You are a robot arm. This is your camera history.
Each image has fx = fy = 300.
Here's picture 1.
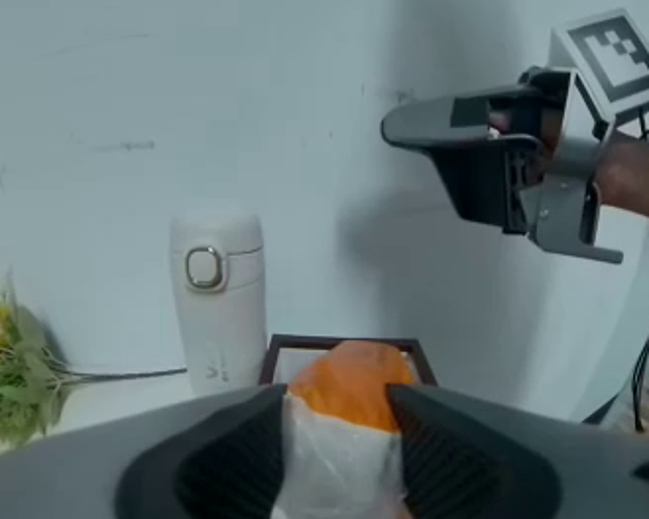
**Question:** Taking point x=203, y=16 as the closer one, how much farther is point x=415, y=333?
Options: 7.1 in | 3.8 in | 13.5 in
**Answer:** 7.1 in

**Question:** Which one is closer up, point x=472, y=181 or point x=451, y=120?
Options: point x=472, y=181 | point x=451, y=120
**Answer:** point x=451, y=120

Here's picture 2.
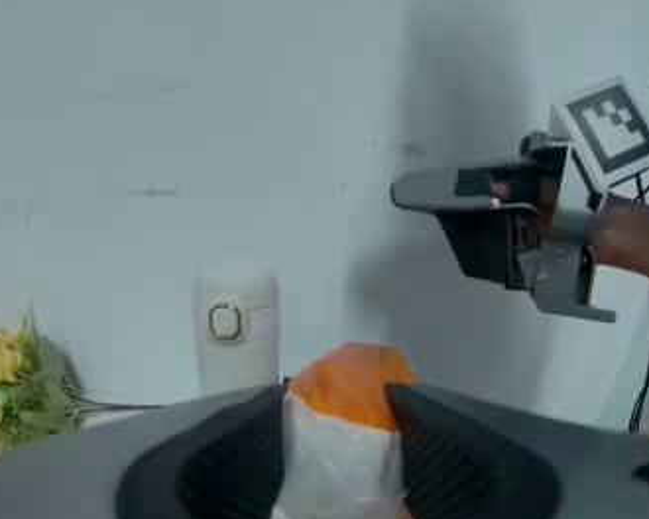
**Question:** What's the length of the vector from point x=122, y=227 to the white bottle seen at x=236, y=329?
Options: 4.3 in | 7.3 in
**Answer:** 7.3 in

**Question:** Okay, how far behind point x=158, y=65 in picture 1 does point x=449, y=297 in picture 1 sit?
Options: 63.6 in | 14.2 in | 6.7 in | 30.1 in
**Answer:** 6.7 in

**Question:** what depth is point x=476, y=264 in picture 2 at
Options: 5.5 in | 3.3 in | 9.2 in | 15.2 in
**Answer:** 9.2 in

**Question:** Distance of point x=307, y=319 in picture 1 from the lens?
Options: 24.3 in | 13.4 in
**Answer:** 13.4 in

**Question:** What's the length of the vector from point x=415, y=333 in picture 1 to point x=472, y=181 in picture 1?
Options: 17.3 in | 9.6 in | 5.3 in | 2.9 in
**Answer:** 9.6 in

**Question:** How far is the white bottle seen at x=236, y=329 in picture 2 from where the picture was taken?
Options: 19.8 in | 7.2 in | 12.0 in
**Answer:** 7.2 in

